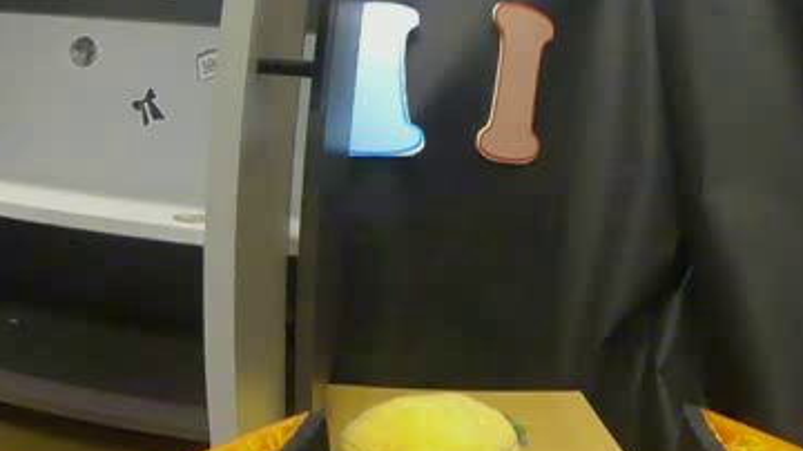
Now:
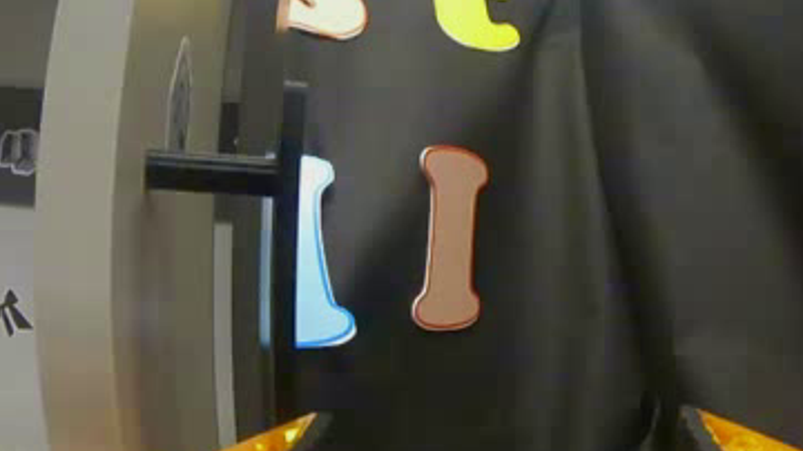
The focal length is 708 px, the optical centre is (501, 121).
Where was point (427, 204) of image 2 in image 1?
[496, 51]
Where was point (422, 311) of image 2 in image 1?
[486, 142]
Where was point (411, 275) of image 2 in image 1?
[478, 109]
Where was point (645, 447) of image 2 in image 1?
[675, 299]
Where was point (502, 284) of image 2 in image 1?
[562, 131]
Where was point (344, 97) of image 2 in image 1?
out of view
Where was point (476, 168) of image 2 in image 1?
[543, 25]
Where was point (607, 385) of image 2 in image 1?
[648, 231]
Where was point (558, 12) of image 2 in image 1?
out of view
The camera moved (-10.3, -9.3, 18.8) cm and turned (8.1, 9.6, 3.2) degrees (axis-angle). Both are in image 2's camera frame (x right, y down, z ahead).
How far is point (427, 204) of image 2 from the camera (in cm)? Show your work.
Match in image 1: (496, 51)
Lens distortion: too large to triangulate
Depth by eye ≈ 103.0 cm
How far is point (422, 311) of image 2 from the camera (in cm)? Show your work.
Match in image 1: (486, 142)
Lens distortion: too large to triangulate
Depth by eye ≈ 98.6 cm
